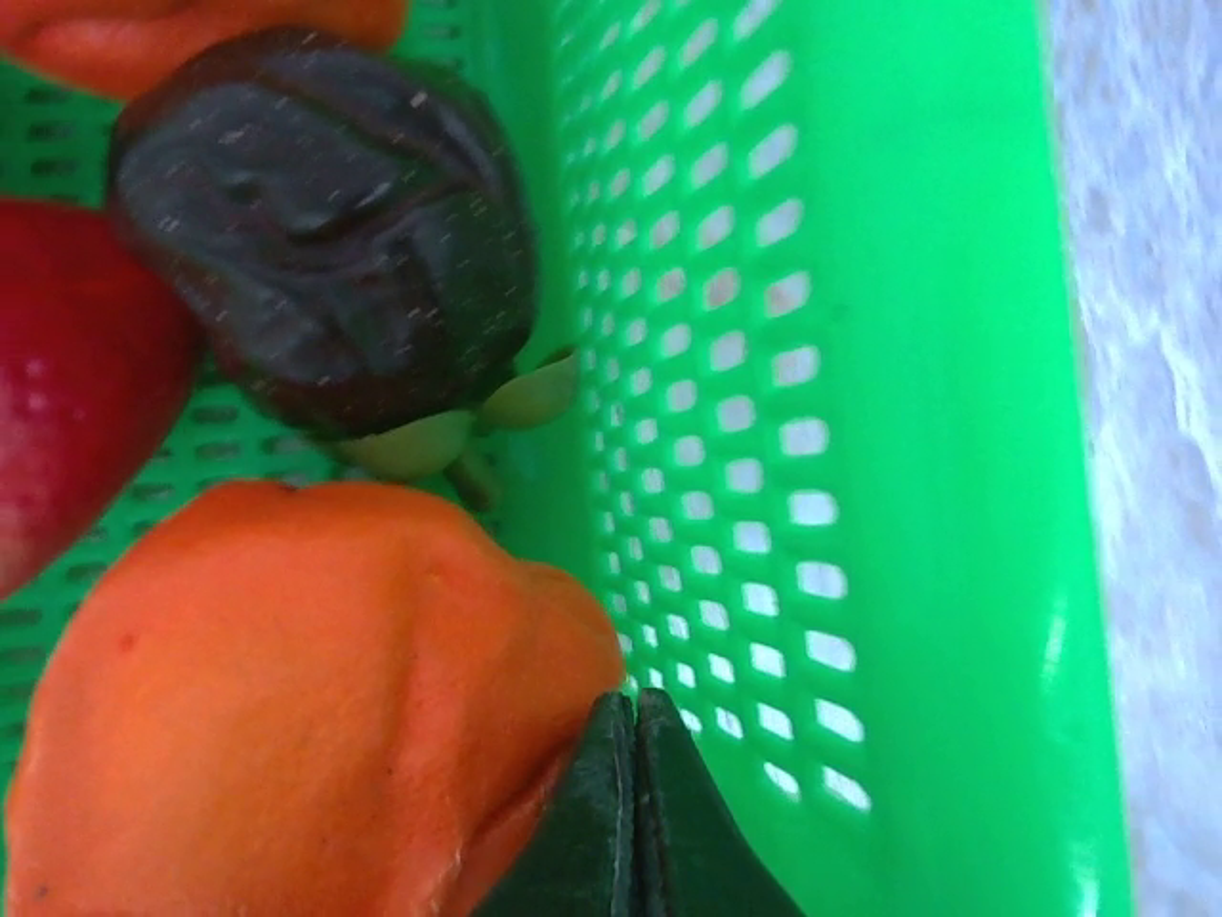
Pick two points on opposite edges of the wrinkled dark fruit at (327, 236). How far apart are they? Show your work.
Physical span: about 5.1 cm
Edge pixels: (206, 328), (489, 114)
Span in the image = sqrt((489 - 206)^2 + (328 - 114)^2) = 355 px
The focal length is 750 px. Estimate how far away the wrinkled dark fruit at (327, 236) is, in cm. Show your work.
Distance from the camera = focal length * physical span / span in the image = 750 * 5.1 / 355 = 10.8 cm
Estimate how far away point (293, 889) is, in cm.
7.9
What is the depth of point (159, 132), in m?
0.097
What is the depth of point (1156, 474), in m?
0.177
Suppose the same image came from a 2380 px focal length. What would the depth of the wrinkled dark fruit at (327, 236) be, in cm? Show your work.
Distance from the camera = focal length * physical span / span in the image = 2380 * 5.1 / 355 = 34.2 cm
